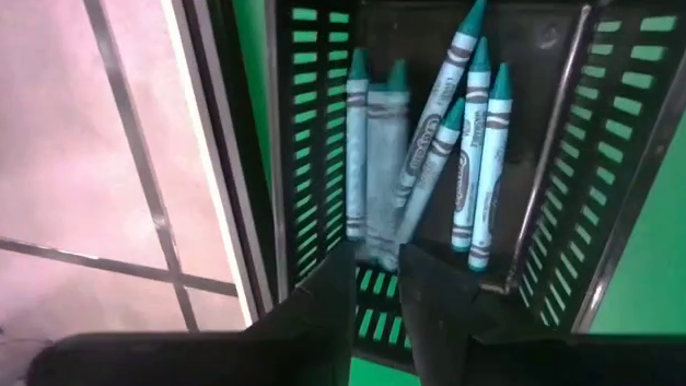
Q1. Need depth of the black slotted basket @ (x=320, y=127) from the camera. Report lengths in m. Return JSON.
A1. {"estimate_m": 0.143}

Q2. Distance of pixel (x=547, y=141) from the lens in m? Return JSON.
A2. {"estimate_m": 0.139}

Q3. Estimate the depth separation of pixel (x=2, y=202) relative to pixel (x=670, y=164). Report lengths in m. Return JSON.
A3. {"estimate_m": 1.719}

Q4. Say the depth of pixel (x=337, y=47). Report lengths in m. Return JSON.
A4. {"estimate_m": 0.140}

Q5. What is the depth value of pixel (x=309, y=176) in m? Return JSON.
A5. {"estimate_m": 0.146}

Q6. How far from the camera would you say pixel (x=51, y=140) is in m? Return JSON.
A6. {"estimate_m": 1.532}

